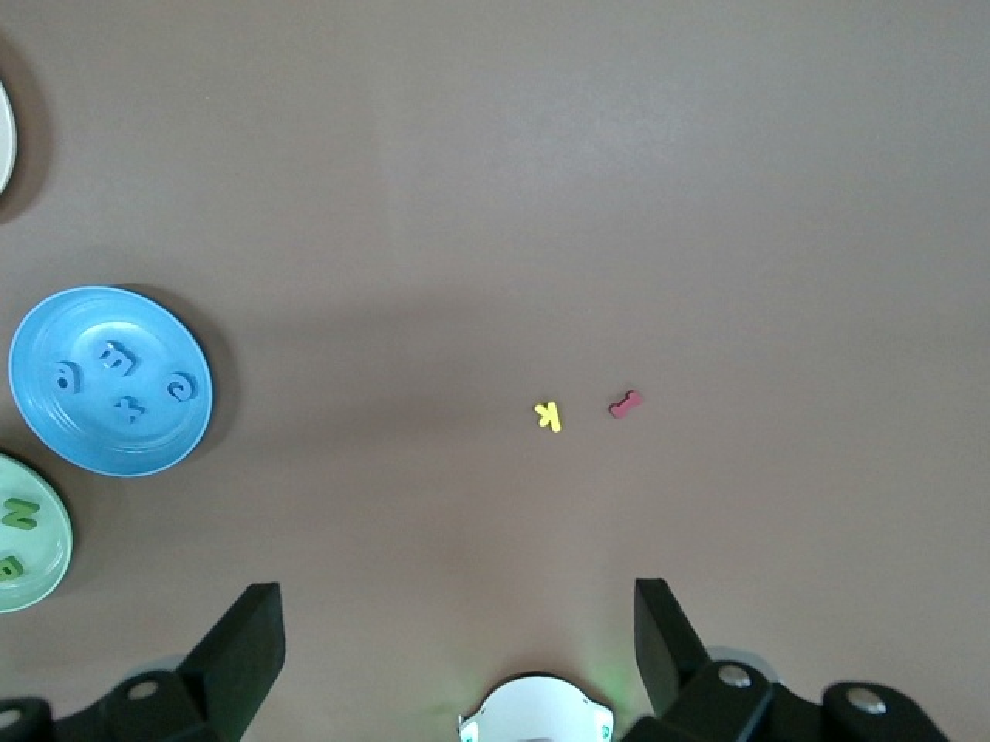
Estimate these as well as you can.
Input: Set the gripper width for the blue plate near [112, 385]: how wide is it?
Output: 19.8 centimetres or so.
